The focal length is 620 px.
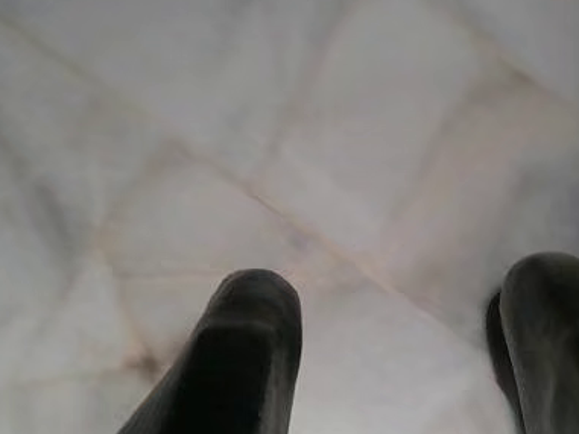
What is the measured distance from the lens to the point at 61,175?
0.70 metres

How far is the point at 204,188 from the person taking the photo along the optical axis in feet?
2.16

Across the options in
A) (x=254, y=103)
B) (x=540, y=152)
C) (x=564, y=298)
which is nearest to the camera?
(x=564, y=298)

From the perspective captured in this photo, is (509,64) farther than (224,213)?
No

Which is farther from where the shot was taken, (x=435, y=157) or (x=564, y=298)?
(x=435, y=157)

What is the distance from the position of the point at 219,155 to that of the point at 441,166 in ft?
0.75

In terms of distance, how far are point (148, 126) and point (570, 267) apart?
0.62 m

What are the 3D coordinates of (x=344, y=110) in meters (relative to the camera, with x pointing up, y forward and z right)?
(0.107, 0.629, 0.056)

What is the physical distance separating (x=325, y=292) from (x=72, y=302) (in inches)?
11.07

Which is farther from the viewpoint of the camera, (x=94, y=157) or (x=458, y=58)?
(x=94, y=157)

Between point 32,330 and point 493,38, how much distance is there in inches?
22.88

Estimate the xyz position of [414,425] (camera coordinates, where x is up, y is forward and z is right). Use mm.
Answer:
(-216, 605, 127)

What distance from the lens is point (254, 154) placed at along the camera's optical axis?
0.65 metres

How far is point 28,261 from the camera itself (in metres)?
0.71

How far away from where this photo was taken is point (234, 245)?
0.65 m

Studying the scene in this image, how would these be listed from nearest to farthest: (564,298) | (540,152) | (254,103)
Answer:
(564,298) < (540,152) < (254,103)

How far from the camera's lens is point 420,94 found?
24.12 inches

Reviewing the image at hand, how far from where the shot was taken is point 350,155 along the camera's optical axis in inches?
24.68

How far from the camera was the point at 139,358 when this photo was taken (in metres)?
0.67

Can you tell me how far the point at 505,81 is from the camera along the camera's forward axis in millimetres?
594

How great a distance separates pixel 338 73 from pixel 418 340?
284mm

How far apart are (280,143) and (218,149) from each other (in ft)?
0.22

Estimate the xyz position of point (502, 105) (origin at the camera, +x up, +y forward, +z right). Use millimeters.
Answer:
(110, 594, 210)
